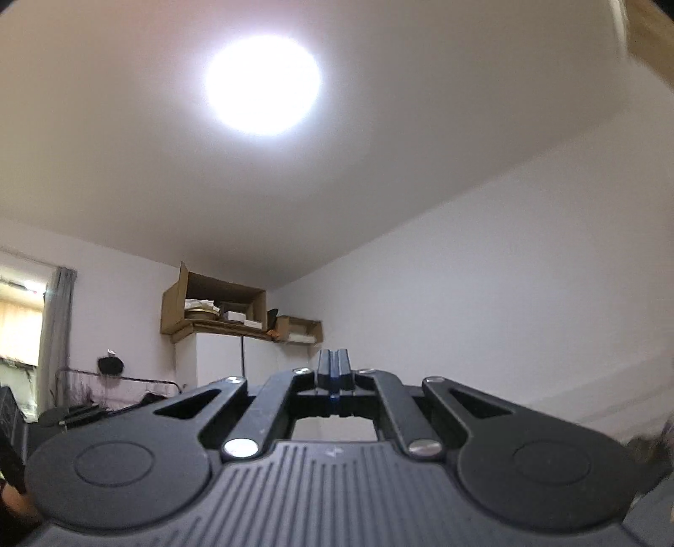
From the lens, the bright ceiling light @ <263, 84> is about 131.8cm away.
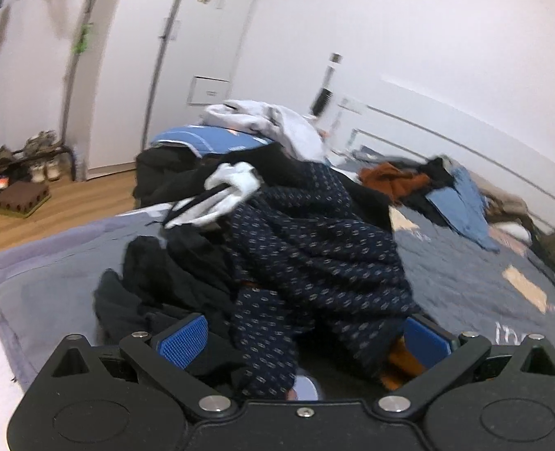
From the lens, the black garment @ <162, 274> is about 27.8cm away.
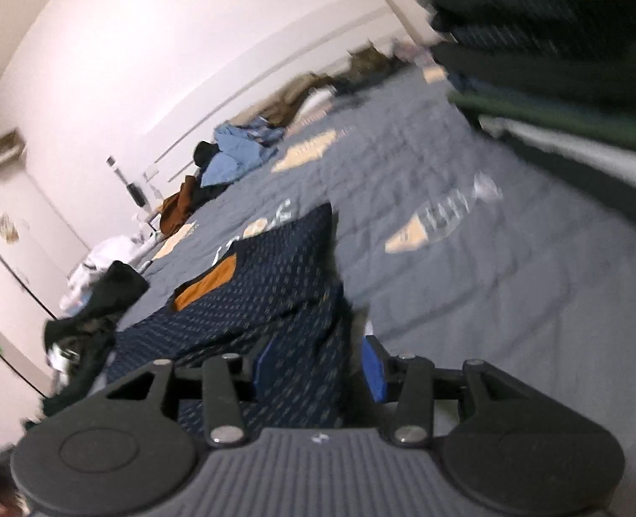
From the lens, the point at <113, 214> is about 210.1cm away.
